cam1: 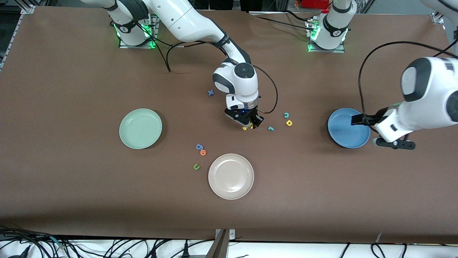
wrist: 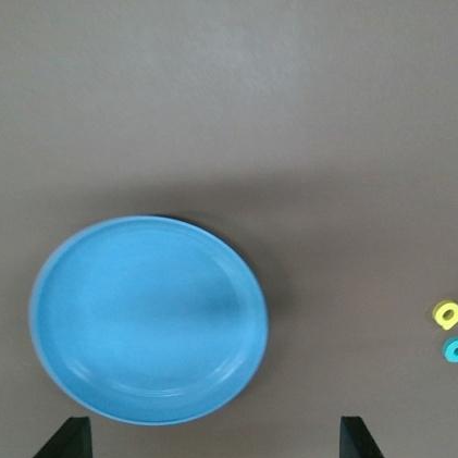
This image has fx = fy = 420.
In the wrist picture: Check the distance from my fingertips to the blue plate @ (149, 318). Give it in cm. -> 22.4 centimeters
